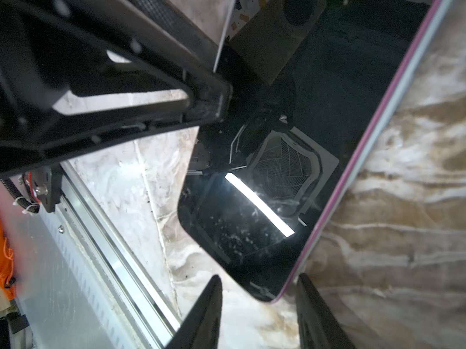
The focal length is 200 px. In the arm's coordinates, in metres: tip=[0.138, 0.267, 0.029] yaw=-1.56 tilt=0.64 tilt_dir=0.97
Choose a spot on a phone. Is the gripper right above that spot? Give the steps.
Phone: at (336, 73)
Spot straight below the gripper: (258, 284)
Error right in the image ≈ 0.032 m
Error up in the image ≈ 0.087 m
Image right, in the arm's axes = (cos(yaw), sin(yaw)) = (cos(-1.56), sin(-1.56)) = (0.011, -1.000)
Image up, in the arm's axes = (-sin(yaw), cos(yaw)) = (1.000, 0.011)
Move = error right × image right + error up × image up = 0.032 × (0.011, -1.000) + 0.087 × (1.000, 0.011) = (0.087, -0.031) m
Goal = tip + move = (0.138, 0.267) + (0.087, -0.031) = (0.225, 0.236) m
Length of the move = √(0.087² + (-0.031)²) = 0.092 m
Lined up (within 0.02 m)? 0.092 ≥ 0.02, so no
